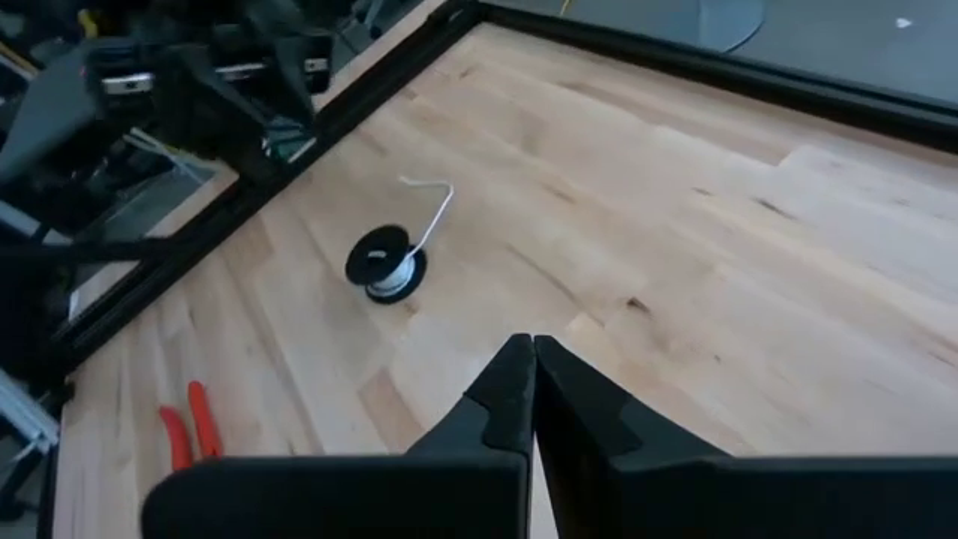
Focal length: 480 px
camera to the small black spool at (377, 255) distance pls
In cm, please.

44 centimeters or so.

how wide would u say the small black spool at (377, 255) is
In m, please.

It measures about 0.07 meters.

